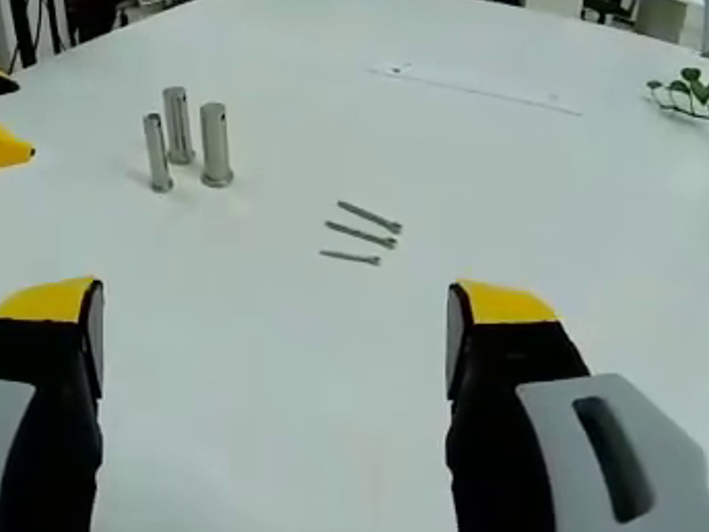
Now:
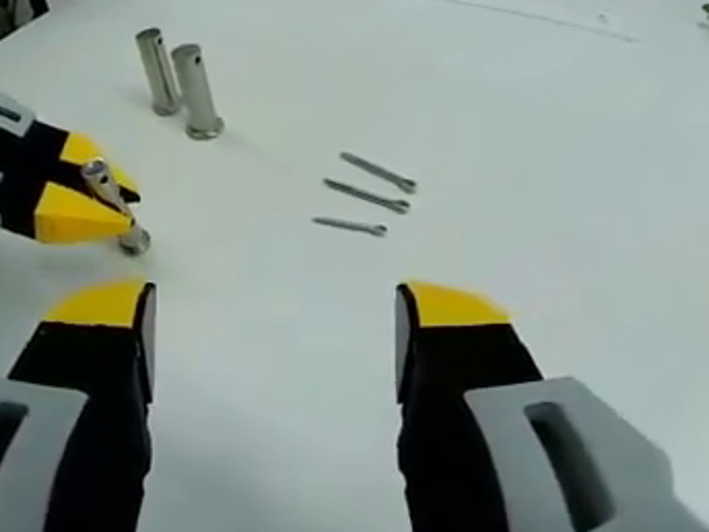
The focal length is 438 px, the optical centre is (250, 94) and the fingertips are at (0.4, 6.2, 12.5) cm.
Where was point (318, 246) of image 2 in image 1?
[324, 277]
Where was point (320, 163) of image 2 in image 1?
[321, 208]
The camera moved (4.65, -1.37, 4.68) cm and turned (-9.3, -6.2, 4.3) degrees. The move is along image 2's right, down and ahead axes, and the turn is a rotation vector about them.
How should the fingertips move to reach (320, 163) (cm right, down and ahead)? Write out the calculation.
Same point in image 1: (321, 208)
Lens distortion: small
With the camera's turn undone = (321, 208) rotated by (9.3, 6.2, -4.3) degrees = (374, 129)
Shift in x = 374 − 320 = 54 px
Pixels from centre = 374 − 250 = 124 px
Depth = (focal length × move right − pixels from centre × move ahead) / shift = (438 × 4.65 − 124 × 4.68) / 54 = (2036.7 − 580.32) / 54 = 1456.38 / 54 = 27.0 cm
Right of the camera ≈ 4.4 cm
Down from the camera ≈ 4.4 cm
From the fingertips = (right, down, depth) − fingertips = (4.4, 4.4, 27.0) − (0.4, 6.2, 12.5) = (4.0, -1.8, 14.5) cm
Is that point where the fingertips would close? no
